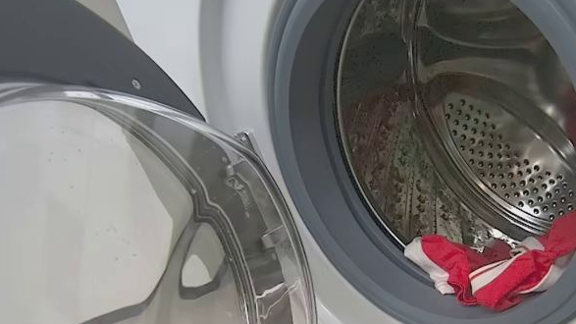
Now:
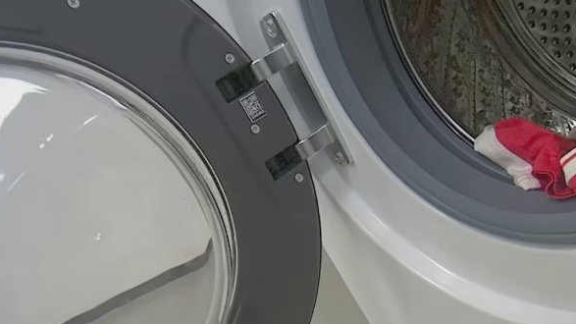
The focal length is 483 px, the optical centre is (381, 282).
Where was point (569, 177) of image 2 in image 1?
[474, 289]
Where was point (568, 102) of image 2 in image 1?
[489, 213]
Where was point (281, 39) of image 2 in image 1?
[252, 151]
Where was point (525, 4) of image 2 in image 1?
[458, 132]
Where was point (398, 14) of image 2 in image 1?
[352, 139]
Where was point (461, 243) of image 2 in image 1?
out of view
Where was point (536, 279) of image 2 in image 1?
out of view
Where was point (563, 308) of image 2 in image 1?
out of view
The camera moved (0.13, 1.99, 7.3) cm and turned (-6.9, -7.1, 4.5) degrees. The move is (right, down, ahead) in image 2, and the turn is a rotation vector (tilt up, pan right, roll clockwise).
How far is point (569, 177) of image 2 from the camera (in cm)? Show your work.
In image 1: (474, 289)
Lens distortion: small
Without the rotation = (474, 289) rotated by (6.9, 7.1, -4.5) degrees = (537, 220)
Disparity in y = 220 − 177 = 43 px
Pixels from centre = 220 − 282 = -62 px
Depth = (focal length × move down − pixels from centre × move ahead) / disparity = (483 × 1.99 − (-62) × 7.3) / 43 = (961.17 − (-452.6)) / 43 = 1413.77 / 43 = 32.9 cm
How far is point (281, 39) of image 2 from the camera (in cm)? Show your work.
In image 1: (252, 151)
Lens distortion: small
Without the rotation = (252, 151) rotated by (6.9, 7.1, -4.5) degrees = (298, 99)
Disparity in y = 99 − 39 = 60 px
Pixels from centre = 99 − 282 = -183 px
Depth = (focal length × move down − pixels from centre × move ahead) / disparity = (483 × 1.99 − (-183) × 7.3) / 60 = (961.17 − (-1335.9)) / 60 = 2297.07 / 60 = 38.3 cm
